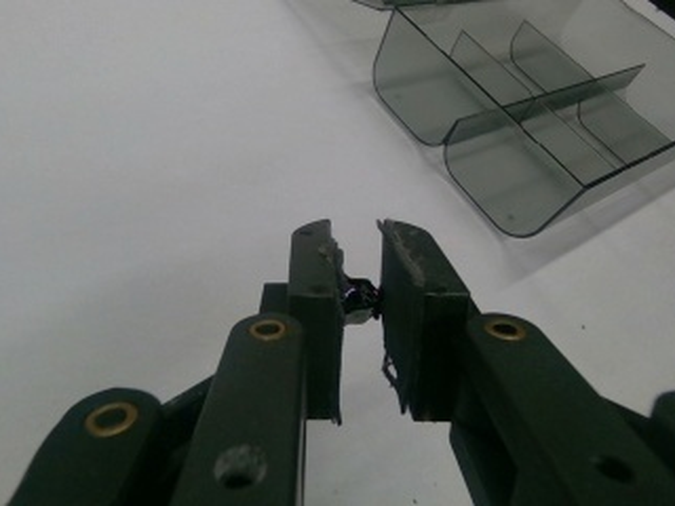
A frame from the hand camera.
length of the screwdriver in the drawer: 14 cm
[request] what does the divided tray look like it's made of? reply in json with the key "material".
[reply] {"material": "clear grey-tinted plastic"}
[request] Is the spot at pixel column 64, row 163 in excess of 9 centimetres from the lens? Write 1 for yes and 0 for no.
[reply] 1
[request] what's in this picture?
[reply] a dark robot gripper with a small shiny dark object between its jaws, over a white surface with a clear grey divided tray in the upper right.
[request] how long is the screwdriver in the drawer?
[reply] the screwdriver in the drawer is 14 cm long.
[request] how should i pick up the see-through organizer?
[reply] gently, by its outer walls
